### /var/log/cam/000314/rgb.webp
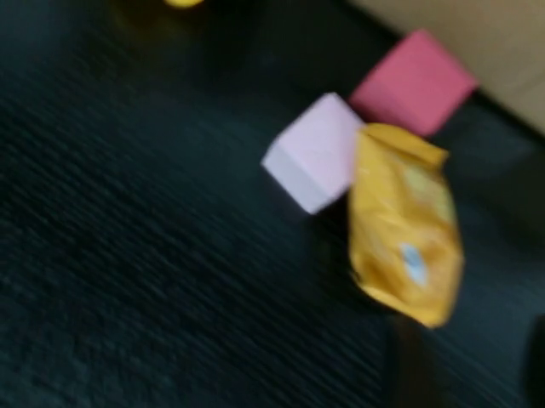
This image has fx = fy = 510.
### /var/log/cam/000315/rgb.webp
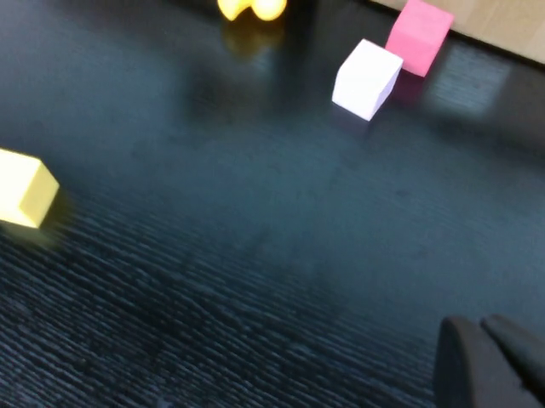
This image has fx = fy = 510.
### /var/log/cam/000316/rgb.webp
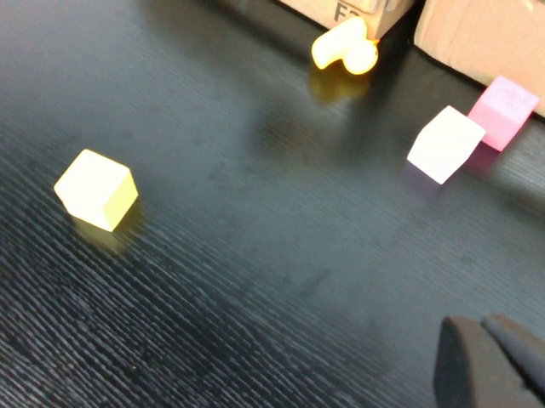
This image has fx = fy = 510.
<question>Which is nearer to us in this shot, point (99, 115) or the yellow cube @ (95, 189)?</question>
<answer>Of the yellow cube @ (95, 189) and point (99, 115), the one nearer the lens is the yellow cube @ (95, 189).</answer>
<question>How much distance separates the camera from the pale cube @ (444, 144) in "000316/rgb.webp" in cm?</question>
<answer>The pale cube @ (444, 144) in "000316/rgb.webp" is at a depth of 37.6 cm.</answer>
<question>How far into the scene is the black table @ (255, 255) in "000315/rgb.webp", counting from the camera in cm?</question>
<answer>From the lens, the black table @ (255, 255) in "000315/rgb.webp" is about 34.5 cm away.</answer>
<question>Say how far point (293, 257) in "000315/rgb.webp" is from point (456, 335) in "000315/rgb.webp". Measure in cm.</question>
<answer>The direct distance between point (293, 257) in "000315/rgb.webp" and point (456, 335) in "000315/rgb.webp" works out to 24.2 cm.</answer>
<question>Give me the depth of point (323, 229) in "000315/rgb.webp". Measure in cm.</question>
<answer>From where the picture was taken, point (323, 229) in "000315/rgb.webp" is about 35.6 cm away.</answer>
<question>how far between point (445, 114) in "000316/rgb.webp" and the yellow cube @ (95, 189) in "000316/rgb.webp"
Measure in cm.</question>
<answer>The yellow cube @ (95, 189) in "000316/rgb.webp" lies at a distance from point (445, 114) in "000316/rgb.webp" of about 25.6 cm.</answer>
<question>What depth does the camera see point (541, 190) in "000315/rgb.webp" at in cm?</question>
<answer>The distance from the camera to point (541, 190) in "000315/rgb.webp" is 37.6 cm.</answer>
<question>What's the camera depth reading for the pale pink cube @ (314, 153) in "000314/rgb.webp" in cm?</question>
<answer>From where the picture was taken, the pale pink cube @ (314, 153) in "000314/rgb.webp" is about 22.9 cm away.</answer>
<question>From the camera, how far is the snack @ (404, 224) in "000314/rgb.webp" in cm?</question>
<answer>The depth at the snack @ (404, 224) in "000314/rgb.webp" is 21.9 cm.</answer>
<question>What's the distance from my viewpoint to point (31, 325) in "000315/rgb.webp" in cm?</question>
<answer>The camera sees point (31, 325) in "000315/rgb.webp" at a depth of 31.9 cm.</answer>
